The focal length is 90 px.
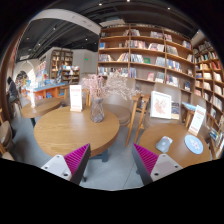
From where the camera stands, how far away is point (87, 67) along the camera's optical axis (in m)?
5.361

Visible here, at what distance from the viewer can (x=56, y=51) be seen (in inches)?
135.42

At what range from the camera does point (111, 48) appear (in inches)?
67.00

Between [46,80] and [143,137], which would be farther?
[46,80]

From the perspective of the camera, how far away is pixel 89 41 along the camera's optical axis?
3368mm

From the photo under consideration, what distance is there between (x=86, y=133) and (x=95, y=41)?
4702mm

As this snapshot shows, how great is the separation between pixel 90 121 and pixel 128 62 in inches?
69.58

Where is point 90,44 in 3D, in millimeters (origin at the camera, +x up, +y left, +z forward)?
(4246, 1363, 4177)

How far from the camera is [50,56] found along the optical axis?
130.72 inches

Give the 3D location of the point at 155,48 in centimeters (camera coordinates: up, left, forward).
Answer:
(140.5, -96.7, 136.7)

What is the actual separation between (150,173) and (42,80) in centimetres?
271.6

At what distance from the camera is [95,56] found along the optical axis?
4916 millimetres

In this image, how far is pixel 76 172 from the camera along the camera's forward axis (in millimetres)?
72

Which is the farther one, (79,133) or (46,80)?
(46,80)

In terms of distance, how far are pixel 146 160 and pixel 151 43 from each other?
221.2 cm

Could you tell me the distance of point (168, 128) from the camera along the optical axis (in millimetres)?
505

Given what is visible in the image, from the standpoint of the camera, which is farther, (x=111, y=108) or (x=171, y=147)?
(x=111, y=108)
